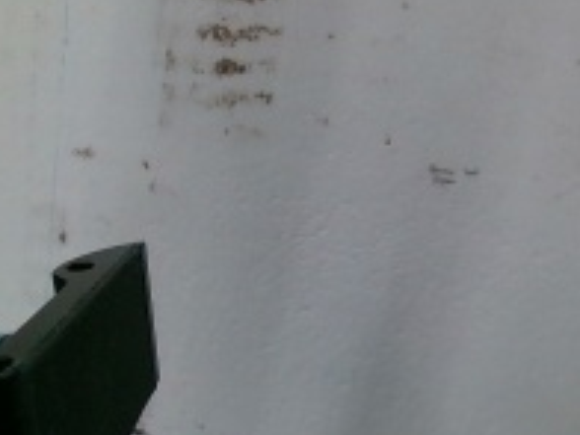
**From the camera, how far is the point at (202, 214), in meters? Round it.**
0.23

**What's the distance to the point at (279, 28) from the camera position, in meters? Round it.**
0.22

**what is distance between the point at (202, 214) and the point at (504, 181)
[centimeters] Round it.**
10

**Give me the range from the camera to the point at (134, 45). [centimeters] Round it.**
23

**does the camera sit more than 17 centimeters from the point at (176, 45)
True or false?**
true

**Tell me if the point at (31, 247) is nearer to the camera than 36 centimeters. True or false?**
true

